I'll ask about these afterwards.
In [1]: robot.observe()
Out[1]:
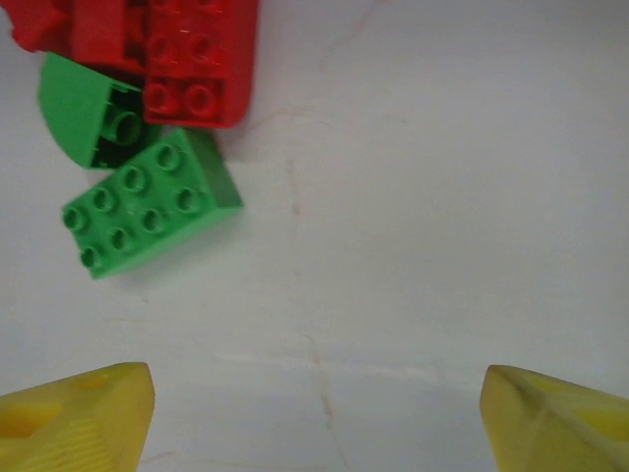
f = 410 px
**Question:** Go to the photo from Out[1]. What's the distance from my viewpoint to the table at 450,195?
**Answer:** 13.3 cm

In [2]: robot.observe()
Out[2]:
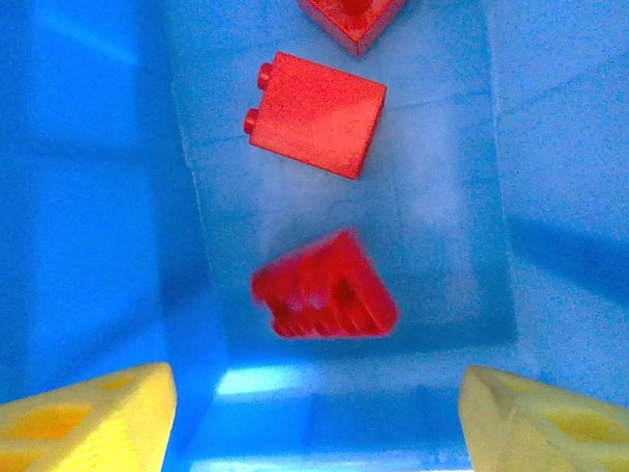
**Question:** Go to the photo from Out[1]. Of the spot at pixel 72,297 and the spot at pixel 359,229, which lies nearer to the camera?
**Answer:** the spot at pixel 359,229

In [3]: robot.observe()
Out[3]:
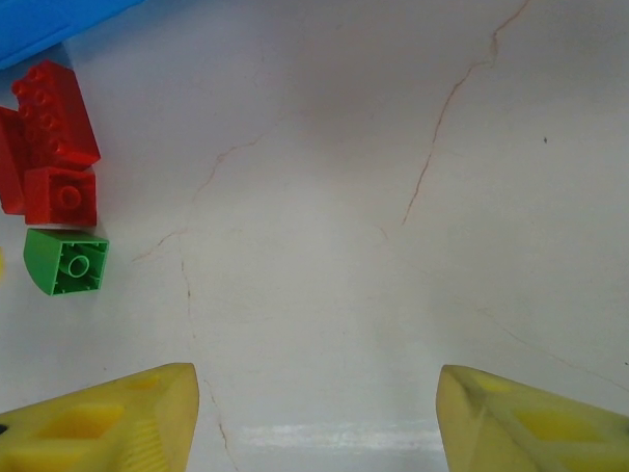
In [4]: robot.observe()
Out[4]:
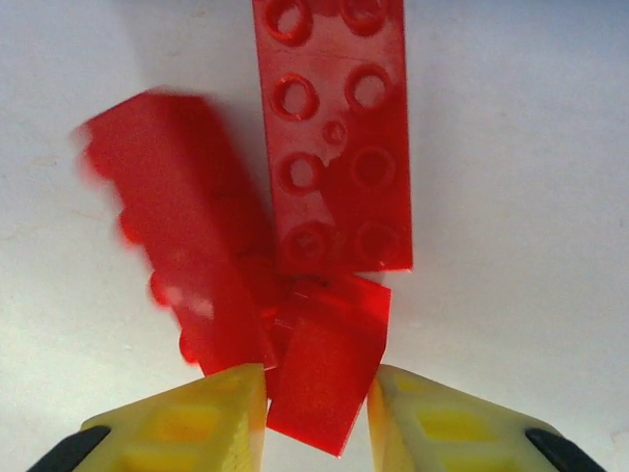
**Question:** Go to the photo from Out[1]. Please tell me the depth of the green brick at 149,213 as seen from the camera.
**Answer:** 14.3 cm

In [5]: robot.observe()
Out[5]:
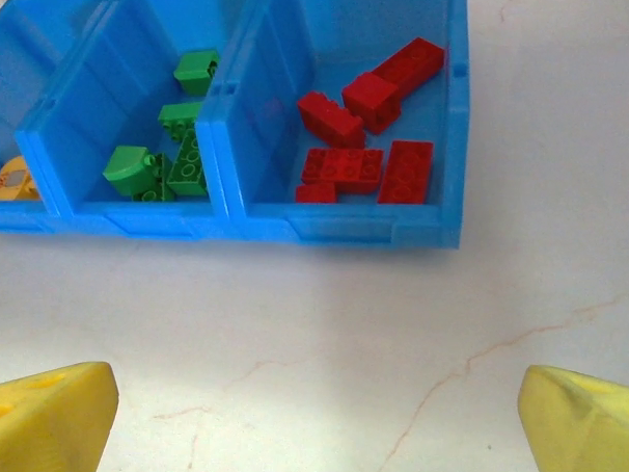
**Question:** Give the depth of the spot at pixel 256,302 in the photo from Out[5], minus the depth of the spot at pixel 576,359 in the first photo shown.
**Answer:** 18.4 cm

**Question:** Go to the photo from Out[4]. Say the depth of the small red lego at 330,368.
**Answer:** 8.6 cm

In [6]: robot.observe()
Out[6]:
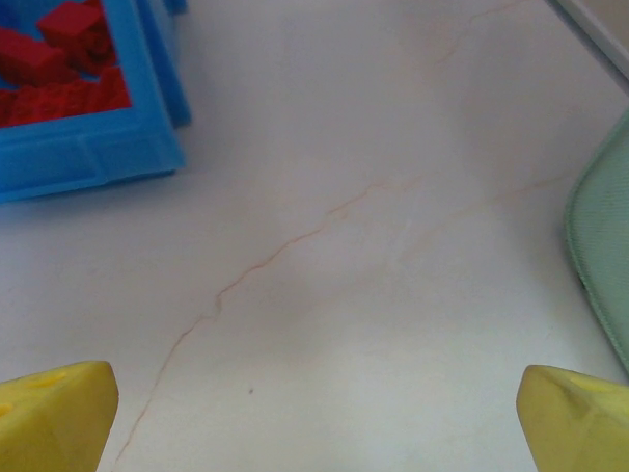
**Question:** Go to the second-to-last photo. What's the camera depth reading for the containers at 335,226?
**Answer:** 27.4 cm

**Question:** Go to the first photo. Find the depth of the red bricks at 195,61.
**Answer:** 12.9 cm

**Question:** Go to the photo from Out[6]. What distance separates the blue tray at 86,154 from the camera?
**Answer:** 19.3 cm

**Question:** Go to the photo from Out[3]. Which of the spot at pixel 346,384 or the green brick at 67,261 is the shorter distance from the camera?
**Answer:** the spot at pixel 346,384

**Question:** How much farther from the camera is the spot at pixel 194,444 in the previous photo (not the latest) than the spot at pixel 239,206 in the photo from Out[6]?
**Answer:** 4.0 cm

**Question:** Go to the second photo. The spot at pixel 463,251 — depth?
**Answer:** 16.4 cm

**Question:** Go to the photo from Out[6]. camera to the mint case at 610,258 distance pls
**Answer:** 18.2 cm

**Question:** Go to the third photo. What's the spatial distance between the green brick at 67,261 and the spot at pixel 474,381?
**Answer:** 22.2 cm

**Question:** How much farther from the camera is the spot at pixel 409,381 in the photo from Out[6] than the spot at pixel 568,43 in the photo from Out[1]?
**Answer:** 5.7 cm

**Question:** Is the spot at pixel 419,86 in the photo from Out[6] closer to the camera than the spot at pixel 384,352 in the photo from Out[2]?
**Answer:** no

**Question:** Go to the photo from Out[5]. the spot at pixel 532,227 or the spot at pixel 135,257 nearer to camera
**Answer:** the spot at pixel 532,227

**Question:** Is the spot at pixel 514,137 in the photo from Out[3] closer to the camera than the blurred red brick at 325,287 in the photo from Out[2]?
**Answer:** no

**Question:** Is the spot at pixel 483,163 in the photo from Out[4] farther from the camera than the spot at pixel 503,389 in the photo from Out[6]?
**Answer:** no

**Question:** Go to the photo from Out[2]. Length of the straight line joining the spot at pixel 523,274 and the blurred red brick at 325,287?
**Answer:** 7.7 cm

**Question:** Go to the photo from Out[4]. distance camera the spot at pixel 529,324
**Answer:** 10.8 cm

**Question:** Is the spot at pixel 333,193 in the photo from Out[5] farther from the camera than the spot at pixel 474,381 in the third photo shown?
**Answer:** yes

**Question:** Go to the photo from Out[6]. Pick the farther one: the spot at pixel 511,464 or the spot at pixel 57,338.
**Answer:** the spot at pixel 57,338

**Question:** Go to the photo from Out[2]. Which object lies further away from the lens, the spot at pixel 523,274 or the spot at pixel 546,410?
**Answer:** the spot at pixel 523,274

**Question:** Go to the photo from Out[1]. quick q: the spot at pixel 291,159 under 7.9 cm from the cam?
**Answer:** no

